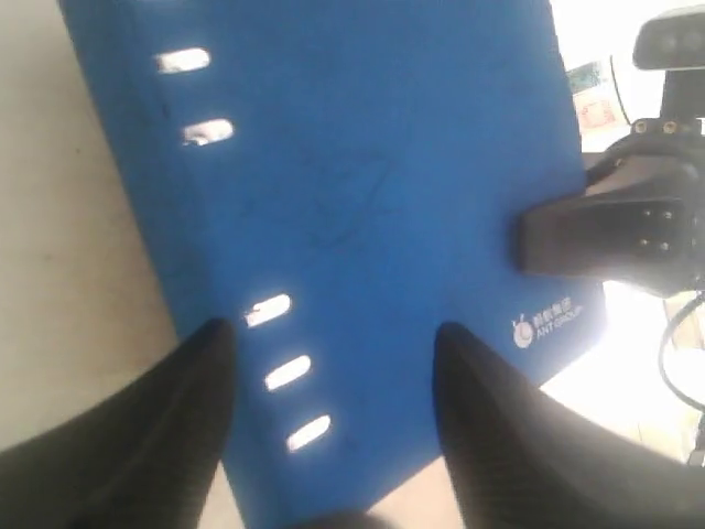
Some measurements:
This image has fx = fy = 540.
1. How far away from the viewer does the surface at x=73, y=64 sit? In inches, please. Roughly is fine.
About 8 inches
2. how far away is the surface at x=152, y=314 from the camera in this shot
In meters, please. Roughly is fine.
About 0.21 meters
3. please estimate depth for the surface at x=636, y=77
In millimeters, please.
About 427 millimeters
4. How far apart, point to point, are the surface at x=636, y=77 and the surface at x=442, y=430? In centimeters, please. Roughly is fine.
About 41 centimeters
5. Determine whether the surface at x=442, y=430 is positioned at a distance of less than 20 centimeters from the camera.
Yes
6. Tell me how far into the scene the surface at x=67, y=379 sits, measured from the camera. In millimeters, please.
About 182 millimeters
